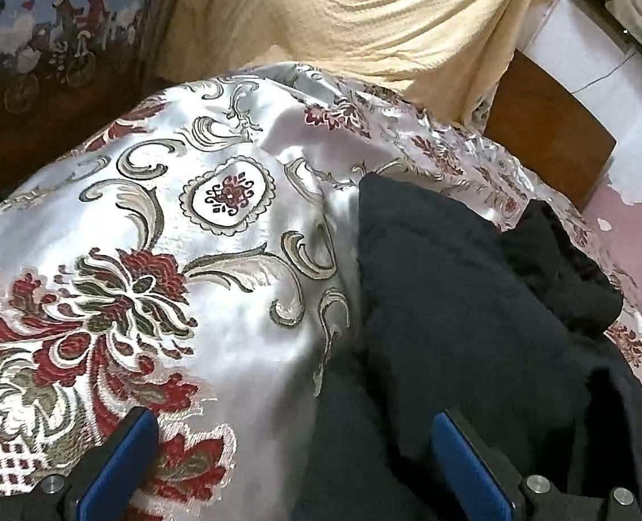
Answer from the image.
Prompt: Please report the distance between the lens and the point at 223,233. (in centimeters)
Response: 18.2 centimetres from the camera.

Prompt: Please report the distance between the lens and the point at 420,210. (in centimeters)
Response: 28.7 centimetres from the camera.

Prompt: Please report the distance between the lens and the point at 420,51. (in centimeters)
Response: 87.9 centimetres from the camera.

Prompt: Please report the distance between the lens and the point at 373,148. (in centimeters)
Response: 38.5 centimetres from the camera.

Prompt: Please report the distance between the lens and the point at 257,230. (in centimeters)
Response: 19.6 centimetres from the camera.

